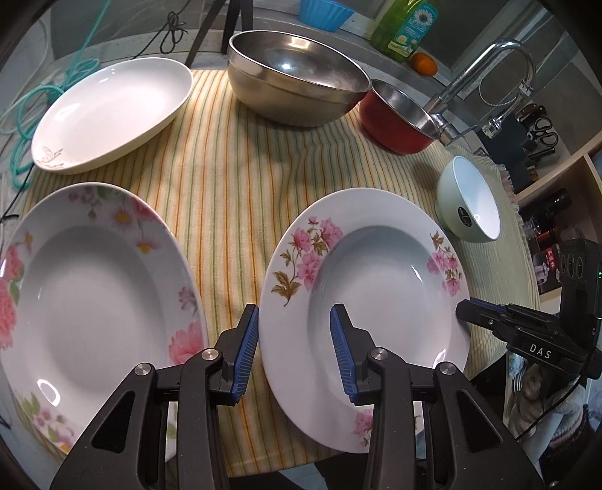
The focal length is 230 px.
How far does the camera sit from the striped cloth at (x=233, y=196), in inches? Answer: I'd estimate 6.5 inches.
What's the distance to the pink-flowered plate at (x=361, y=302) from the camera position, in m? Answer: About 0.167 metres.
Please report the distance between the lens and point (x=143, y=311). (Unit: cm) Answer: Looks like 11.4 centimetres.
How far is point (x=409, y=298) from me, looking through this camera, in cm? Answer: I'd estimate 18.2 centimetres.
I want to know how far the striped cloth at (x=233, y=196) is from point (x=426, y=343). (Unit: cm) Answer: I'd say 20.2 centimetres.
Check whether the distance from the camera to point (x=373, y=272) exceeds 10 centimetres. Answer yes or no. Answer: yes
